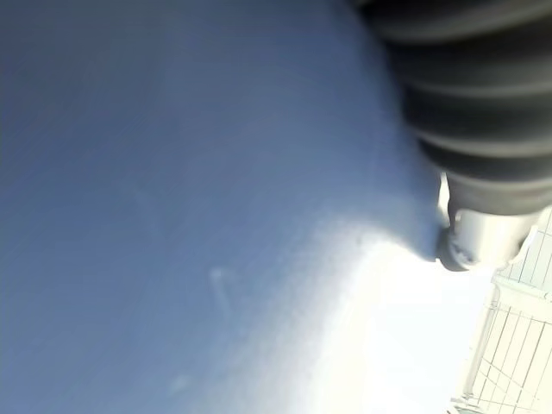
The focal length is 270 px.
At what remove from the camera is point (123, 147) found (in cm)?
8.9

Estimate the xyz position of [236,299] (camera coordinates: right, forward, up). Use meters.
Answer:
(-0.020, 0.118, -0.034)

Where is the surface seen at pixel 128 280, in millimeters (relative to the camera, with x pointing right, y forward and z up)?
(-55, 98, -21)

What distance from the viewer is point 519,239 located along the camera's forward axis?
0.134 m

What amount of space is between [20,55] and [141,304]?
8.4 cm

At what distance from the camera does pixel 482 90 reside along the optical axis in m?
0.090

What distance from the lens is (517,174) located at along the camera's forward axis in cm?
10.3

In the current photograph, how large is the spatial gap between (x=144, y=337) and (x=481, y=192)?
0.152m

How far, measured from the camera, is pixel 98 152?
0.086m

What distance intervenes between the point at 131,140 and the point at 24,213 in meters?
0.038

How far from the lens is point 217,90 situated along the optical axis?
0.098 metres

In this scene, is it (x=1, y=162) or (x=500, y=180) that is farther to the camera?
(x=500, y=180)

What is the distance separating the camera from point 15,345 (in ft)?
0.282

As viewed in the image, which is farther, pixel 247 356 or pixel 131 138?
pixel 247 356

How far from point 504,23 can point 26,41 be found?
0.443 ft

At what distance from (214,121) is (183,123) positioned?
1.1 centimetres

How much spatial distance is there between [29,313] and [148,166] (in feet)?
0.198

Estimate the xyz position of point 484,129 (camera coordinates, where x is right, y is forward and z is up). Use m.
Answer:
(0.072, 0.096, 0.033)

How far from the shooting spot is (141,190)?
94mm

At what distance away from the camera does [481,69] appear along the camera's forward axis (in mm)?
88
